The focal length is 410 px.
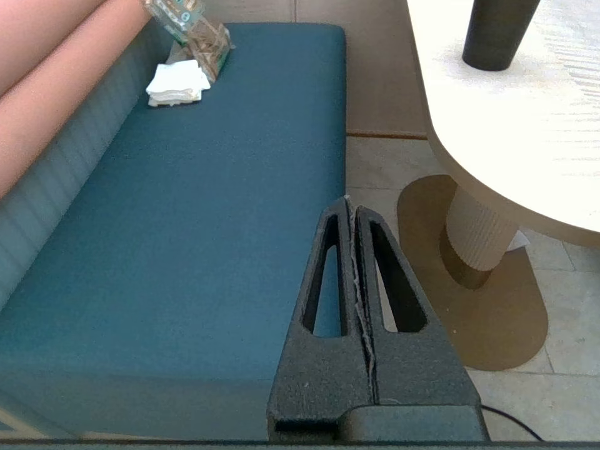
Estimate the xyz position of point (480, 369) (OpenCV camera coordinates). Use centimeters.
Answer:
(44.3, 35.5, 98.3)

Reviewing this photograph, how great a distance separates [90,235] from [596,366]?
3.981 feet

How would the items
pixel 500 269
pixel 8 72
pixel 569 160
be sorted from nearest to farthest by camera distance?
pixel 569 160
pixel 8 72
pixel 500 269

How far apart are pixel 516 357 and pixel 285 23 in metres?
1.252

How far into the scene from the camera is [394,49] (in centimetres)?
147.3

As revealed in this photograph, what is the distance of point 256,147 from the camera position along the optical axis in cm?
88.9

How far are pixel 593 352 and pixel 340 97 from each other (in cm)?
94.0

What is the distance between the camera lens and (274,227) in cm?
72.6

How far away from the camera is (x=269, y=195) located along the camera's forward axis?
30.84 inches

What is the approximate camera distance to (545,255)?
1258 mm

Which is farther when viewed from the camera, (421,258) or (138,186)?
(421,258)

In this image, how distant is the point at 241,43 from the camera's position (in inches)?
49.29

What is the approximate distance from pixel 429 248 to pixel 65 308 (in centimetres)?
97.2

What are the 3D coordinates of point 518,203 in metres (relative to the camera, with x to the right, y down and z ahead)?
(0.185, -0.018, 0.341)

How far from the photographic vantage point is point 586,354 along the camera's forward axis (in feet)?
3.400

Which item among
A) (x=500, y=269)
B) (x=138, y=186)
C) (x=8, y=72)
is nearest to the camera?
(x=8, y=72)

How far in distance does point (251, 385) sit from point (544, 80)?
0.540m

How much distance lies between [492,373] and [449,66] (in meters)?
0.812

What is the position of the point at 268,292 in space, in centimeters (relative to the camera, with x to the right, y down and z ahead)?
(-4.9, 10.4, 63.2)

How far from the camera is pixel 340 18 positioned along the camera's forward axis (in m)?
1.412

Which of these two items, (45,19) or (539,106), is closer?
(539,106)

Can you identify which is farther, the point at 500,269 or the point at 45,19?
the point at 500,269

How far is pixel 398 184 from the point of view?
1.538 meters
